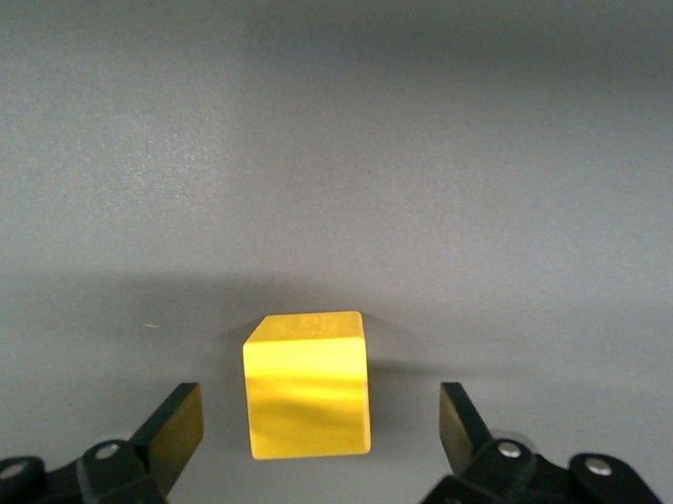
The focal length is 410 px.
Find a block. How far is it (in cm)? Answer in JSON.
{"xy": [305, 359], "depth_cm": 15.9}
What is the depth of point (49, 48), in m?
0.20
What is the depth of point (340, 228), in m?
0.21
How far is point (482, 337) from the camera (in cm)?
21.1
